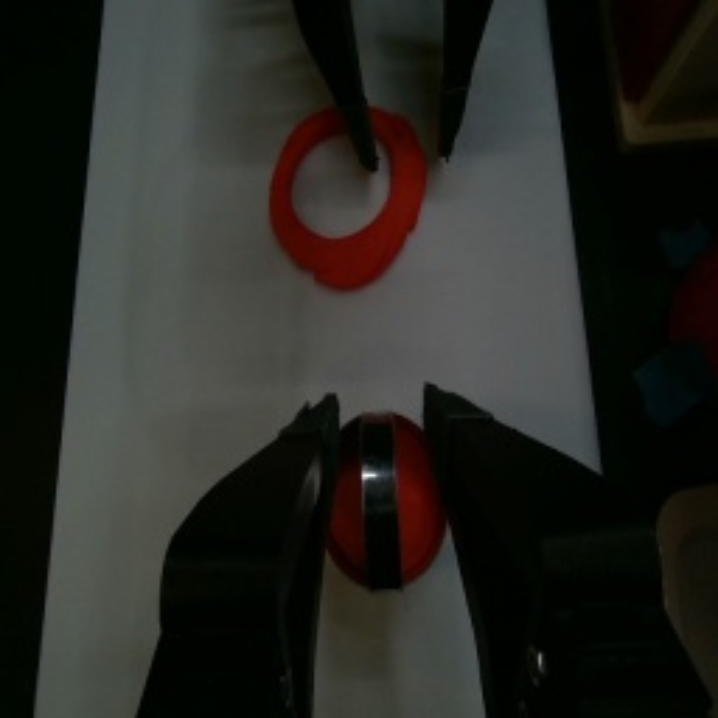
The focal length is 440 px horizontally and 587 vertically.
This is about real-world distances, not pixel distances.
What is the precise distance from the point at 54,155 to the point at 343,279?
0.587 ft

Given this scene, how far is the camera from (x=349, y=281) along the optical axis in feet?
0.72

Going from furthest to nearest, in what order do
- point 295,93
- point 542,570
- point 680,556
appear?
1. point 295,93
2. point 680,556
3. point 542,570

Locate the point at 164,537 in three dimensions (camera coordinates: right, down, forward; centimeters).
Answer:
(-9.1, 6.3, 20.7)

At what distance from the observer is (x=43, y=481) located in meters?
0.22

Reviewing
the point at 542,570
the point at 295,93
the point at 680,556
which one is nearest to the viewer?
the point at 542,570

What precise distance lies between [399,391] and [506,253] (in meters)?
0.07

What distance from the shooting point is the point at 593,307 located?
0.21m

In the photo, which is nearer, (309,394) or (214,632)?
(214,632)

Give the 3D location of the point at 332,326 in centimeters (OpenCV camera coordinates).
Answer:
(-1.2, -1.2, 22.0)

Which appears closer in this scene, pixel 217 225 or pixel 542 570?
pixel 542 570

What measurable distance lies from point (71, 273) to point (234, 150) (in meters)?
0.10

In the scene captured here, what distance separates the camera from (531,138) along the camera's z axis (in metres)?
0.23

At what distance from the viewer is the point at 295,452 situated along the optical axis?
0.335 feet

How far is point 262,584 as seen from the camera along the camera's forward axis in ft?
0.23

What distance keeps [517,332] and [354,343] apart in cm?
7.9

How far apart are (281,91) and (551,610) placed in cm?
23.9

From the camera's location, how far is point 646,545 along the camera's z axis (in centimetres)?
7.0

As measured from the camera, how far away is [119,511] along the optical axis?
211 mm

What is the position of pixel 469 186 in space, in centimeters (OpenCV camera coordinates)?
(5.9, -6.8, 22.8)

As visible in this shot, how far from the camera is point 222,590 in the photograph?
70 millimetres

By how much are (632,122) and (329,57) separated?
6.27 inches

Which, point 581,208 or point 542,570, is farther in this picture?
point 581,208
